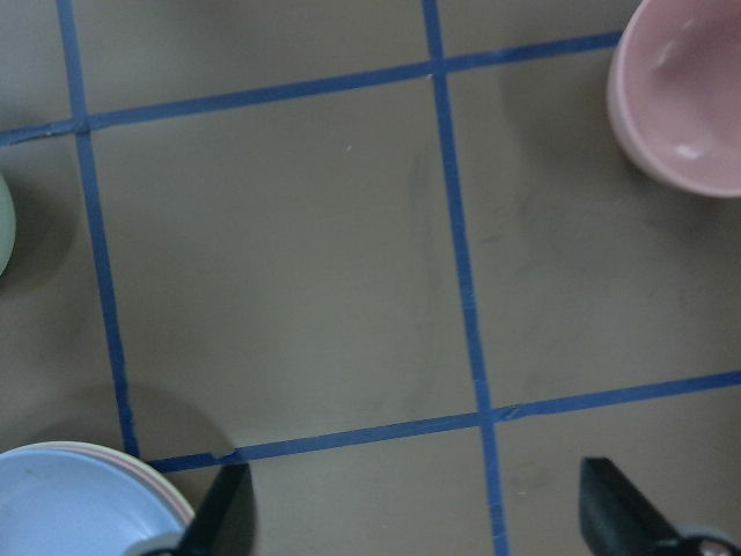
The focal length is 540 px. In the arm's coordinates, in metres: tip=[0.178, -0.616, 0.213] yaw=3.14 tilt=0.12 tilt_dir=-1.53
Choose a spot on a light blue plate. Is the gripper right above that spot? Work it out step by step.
Light blue plate: pixel (67, 503)
Going straight down, the gripper lands at: (393, 369)
Gap right in the picture ≈ -0.223 m
Gap up in the picture ≈ -0.087 m
Picture right, in the arm's axes = (cos(yaw), sin(yaw)) = (cos(3.14), sin(3.14)) = (-1.000, 0.002)
Picture up, in the arm's axes = (-sin(yaw), cos(yaw)) = (-0.002, -1.000)
Move = gap right · picture right + gap up · picture up = -0.223 · (-1.000, 0.002) + (-0.087) · (-0.002, -1.000) = (0.223, 0.087) m
New position = tip + move = (0.178, -0.616) + (0.223, 0.087) = (0.401, -0.529) m
Length of the move = √(0.223² + 0.087²) = 0.239 m
Lined up (within 0.02 m)? 0.239 ≥ 0.02, so no
